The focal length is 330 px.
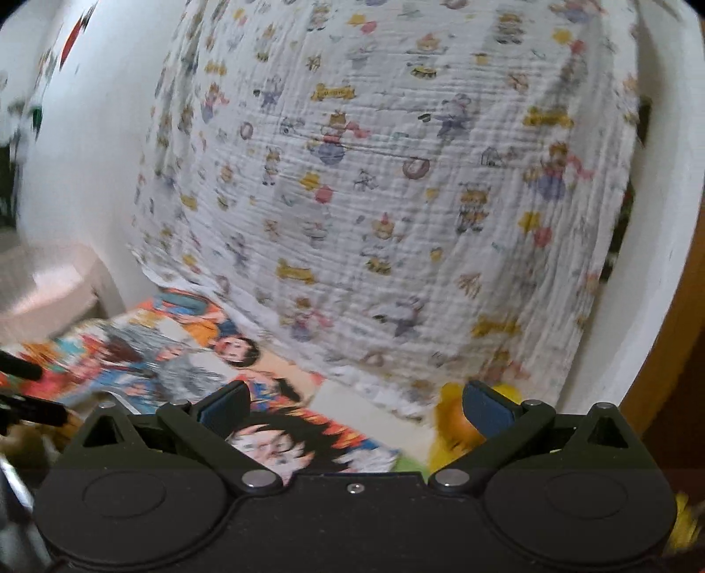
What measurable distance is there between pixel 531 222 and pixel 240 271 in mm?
470

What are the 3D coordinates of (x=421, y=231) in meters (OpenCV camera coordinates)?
(0.085, -0.096, 0.424)

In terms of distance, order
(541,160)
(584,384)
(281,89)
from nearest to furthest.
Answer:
1. (541,160)
2. (584,384)
3. (281,89)

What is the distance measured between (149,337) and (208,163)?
34.6 centimetres

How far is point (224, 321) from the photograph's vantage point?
0.573m

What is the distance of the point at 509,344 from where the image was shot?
0.419m

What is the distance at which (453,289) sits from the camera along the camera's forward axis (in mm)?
425

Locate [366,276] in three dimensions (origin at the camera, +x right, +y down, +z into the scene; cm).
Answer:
(1.5, -3.9, 46.9)

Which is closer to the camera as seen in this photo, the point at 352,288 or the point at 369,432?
the point at 369,432

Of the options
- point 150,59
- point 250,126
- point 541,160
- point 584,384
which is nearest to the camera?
point 541,160

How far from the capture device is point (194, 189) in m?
0.581

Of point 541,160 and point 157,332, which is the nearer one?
point 541,160

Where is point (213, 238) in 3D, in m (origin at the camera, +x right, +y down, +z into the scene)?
(-0.270, -0.124, 0.577)

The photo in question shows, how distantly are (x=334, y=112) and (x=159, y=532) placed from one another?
51.1cm

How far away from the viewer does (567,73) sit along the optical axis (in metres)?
0.284

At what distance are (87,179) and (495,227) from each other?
51.69 inches

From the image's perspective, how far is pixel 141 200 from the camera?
0.675 metres

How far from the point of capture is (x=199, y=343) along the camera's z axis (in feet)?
1.678

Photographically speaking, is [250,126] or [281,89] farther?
[250,126]

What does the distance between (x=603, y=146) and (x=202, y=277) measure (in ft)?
2.371

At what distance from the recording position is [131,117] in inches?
26.56

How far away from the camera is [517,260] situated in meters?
0.382

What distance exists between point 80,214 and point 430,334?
1327 millimetres
